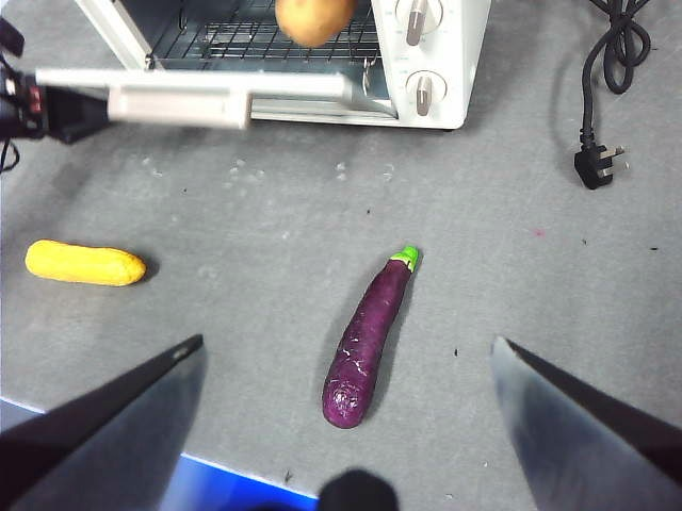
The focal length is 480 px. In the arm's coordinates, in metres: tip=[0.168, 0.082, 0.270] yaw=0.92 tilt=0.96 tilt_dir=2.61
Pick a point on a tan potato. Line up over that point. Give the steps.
Tan potato: at (309, 21)
Spot straight below the gripper: (406, 483)
Error right in the image ≈ -0.049 m
Error up in the image ≈ 0.313 m
Image right, in the arm's axes = (cos(yaw), sin(yaw)) = (cos(0.92), sin(0.92)) = (0.606, 0.796)
Image up, in the arm's axes = (-sin(yaw), cos(yaw)) = (-0.796, 0.606)
Move = error right × image right + error up × image up = -0.049 × (0.606, 0.796) + 0.313 × (-0.796, 0.606) = (-0.279, 0.151) m
Target = tip + move = (0.168, 0.082) + (-0.279, 0.151) = (-0.111, 0.233) m
Distance to move = √((-0.279)² + 0.151²) = 0.317 m
Lined up already (within 0.02 m)? 0.317 ≥ 0.02, so no
